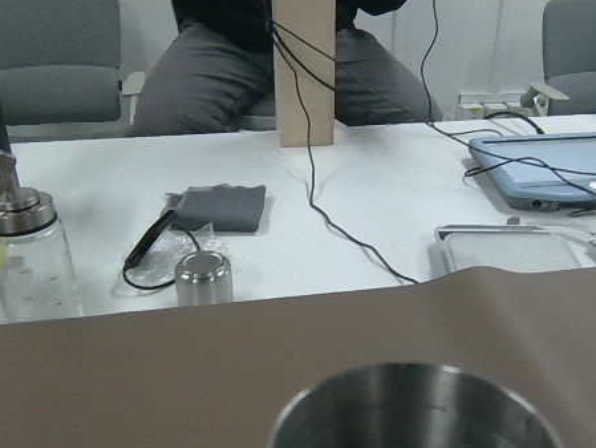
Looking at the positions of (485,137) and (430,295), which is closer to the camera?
(430,295)

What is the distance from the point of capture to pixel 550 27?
6.112 ft

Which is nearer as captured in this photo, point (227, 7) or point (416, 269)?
point (416, 269)

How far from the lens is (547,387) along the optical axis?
1.279ft

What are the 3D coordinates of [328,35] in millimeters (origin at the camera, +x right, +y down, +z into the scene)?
(49, -303, 990)

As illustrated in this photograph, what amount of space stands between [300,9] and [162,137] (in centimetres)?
33.7

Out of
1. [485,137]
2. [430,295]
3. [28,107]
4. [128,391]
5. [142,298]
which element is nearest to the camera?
[128,391]

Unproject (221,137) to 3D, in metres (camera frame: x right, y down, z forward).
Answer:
(-0.136, -0.153, 1.111)

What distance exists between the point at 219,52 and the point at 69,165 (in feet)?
1.430

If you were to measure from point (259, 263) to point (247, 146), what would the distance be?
38.2cm

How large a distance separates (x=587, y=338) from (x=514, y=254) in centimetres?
24.7

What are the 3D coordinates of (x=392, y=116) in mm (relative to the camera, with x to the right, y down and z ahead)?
(188, -215, 1223)

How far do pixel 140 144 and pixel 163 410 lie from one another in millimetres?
768

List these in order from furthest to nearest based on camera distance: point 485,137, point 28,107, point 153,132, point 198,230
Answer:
point 28,107 > point 153,132 > point 485,137 > point 198,230

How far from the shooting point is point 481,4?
2.305 meters

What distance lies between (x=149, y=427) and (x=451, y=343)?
0.685 ft

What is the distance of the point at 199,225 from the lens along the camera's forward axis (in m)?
0.793

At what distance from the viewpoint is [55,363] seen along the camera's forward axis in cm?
43.0

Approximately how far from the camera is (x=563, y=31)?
186.7 cm

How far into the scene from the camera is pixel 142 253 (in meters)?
0.705

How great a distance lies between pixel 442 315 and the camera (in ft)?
1.512

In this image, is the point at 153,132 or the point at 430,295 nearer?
the point at 430,295

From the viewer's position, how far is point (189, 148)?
1067 mm
